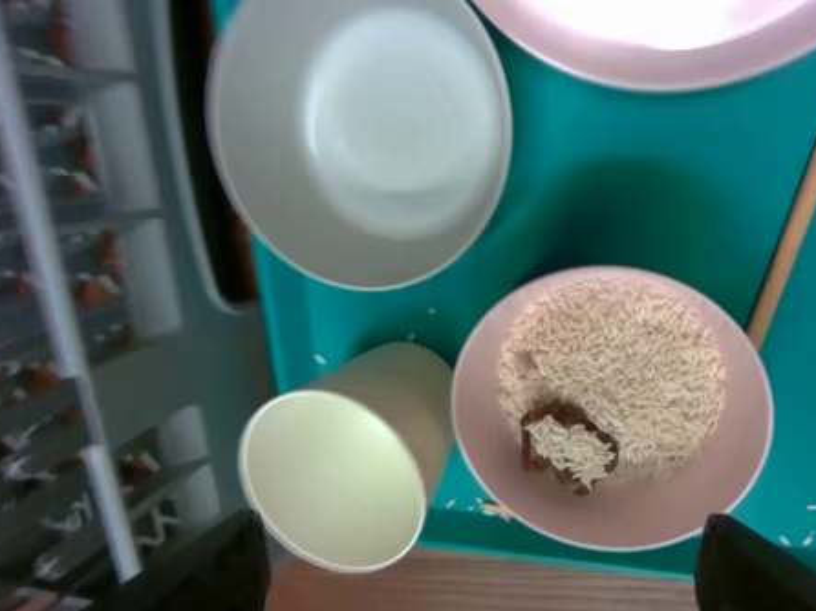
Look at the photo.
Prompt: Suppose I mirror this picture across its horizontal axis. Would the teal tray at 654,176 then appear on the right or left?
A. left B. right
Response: B. right

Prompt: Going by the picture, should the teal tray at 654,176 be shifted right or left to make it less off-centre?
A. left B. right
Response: A. left

